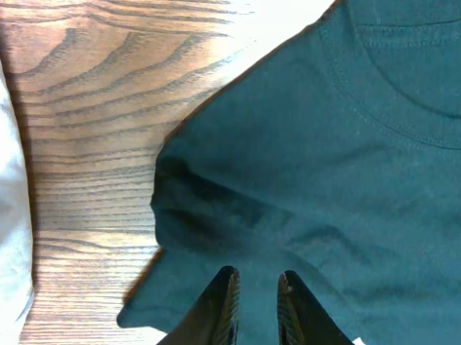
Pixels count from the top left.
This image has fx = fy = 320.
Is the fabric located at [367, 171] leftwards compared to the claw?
no
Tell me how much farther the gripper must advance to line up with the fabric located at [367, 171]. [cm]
approx. 11.3 cm
